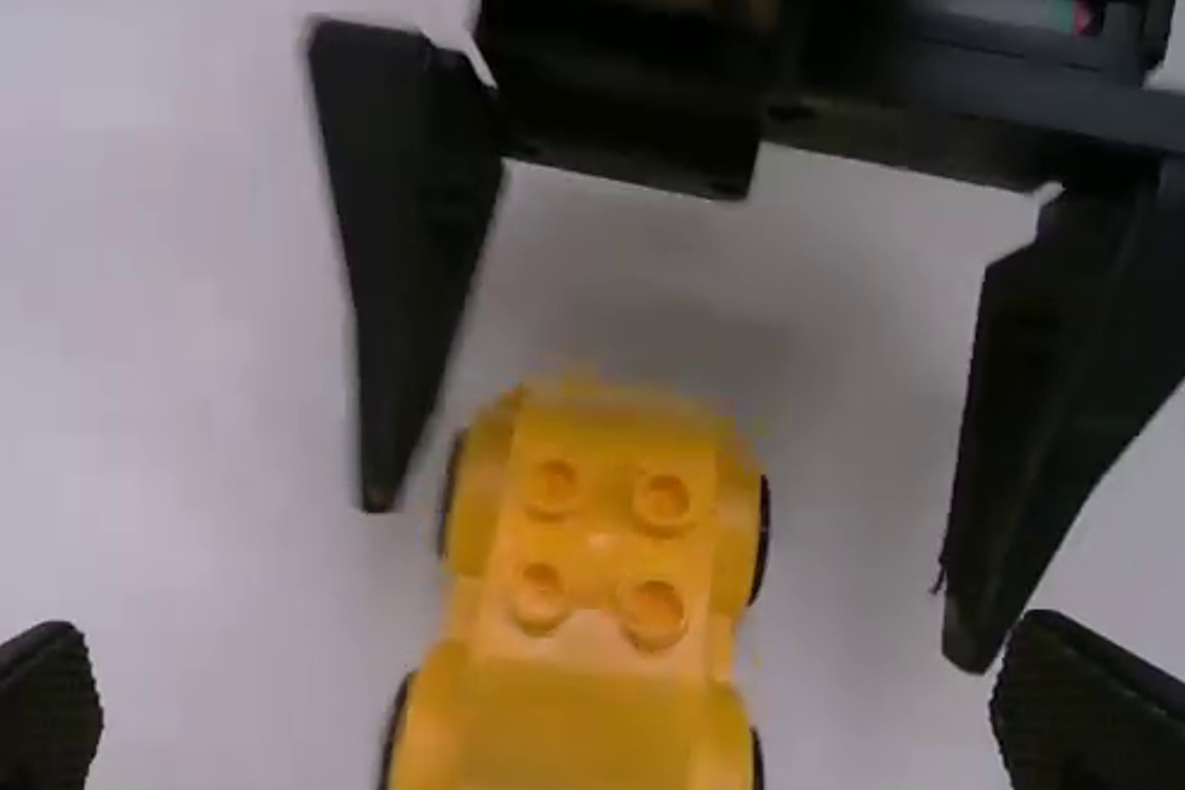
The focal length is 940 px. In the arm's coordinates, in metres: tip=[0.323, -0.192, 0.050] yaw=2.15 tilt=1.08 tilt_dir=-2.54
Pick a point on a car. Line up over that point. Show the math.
Car: pixel (576, 709)
Going straight down, the gripper lands at: (560, 764)
Error right in the image: about 0.003 m
Error up in the image: about 0.006 m
Image right, in the arm's axes = (cos(yaw), sin(yaw)) = (cos(2.15), sin(2.15)) = (-0.547, 0.837)
Image up, in the arm's axes = (-sin(yaw), cos(yaw)) = (-0.837, -0.547)
Move = error right * image right + error up * image up = 0.003 * (-0.547, 0.837) + 0.006 * (-0.837, -0.547) = (-0.007, -0.001) m
New position = tip + move = (0.323, -0.192) + (-0.007, -0.001) = (0.316, -0.193) m
Distance to move = sqrt((-0.007)^2 + (-0.001)^2) = 0.007 m
Already lined up (within 0.02 m)? 0.007 < 0.02, so yes
